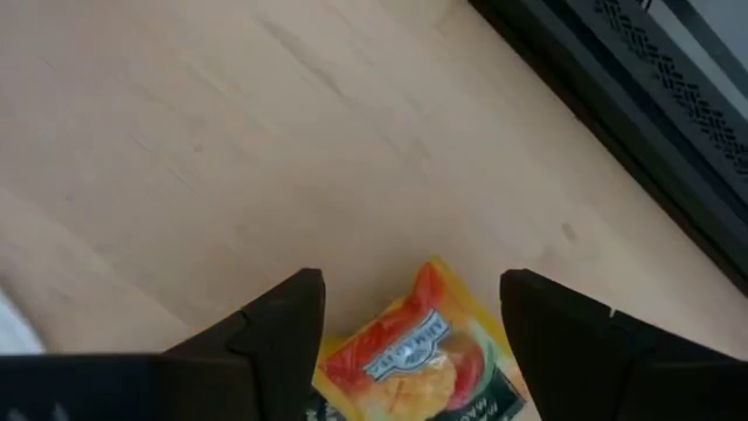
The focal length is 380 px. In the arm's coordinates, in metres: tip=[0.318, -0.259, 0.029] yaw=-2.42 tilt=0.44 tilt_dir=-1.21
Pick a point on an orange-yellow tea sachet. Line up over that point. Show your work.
Orange-yellow tea sachet: pixel (416, 350)
Where the gripper would land: (392, 267)
Gap right in the picture ≈ 0.006 m
Gap up in the picture ≈ -0.027 m
Picture right, in the arm's axes = (cos(yaw), sin(yaw)) = (cos(-2.42), sin(-2.42)) = (-0.751, -0.661)
Picture up, in the arm's axes = (-sin(yaw), cos(yaw)) = (0.661, -0.751)
Move = gap right * picture right + gap up * picture up = 0.006 * (-0.751, -0.661) + (-0.027) * (0.661, -0.751) = (-0.022, 0.016) m
Target = tip + move = (0.318, -0.259) + (-0.022, 0.016) = (0.296, -0.243) m
Length of the move = sqrt((-0.022)^2 + 0.016^2) = 0.027 m
Lined up to begin with (within 0.02 m)? 0.027 >= 0.02, so no
